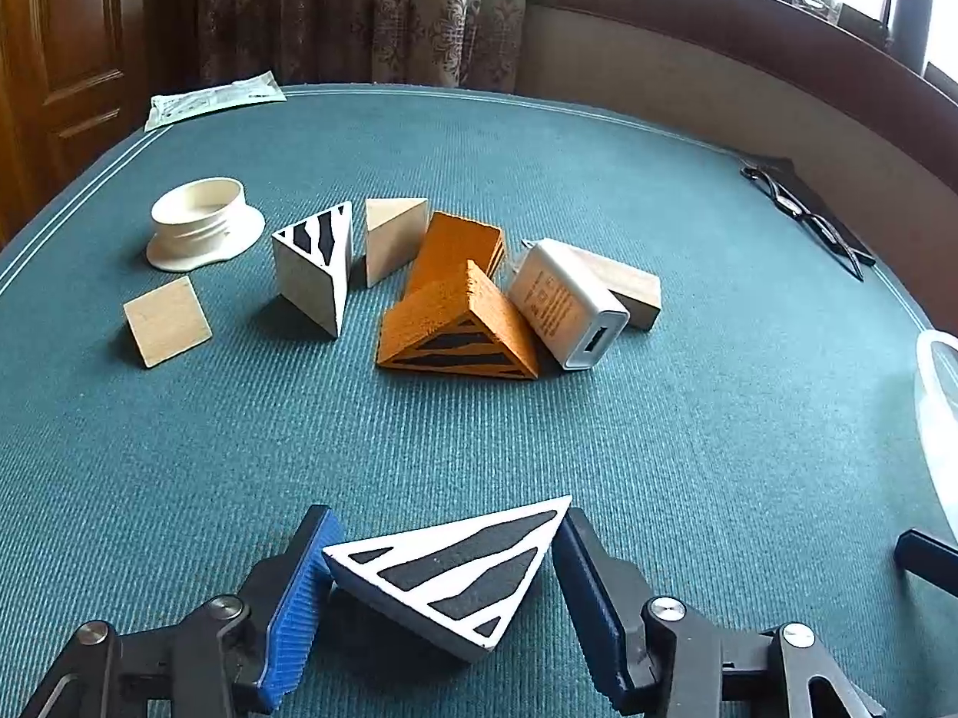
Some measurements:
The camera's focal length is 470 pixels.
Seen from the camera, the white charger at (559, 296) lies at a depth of 164 millimetres.
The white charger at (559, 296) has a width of 31 millimetres.
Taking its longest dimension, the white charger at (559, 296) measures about 47 millimetres.
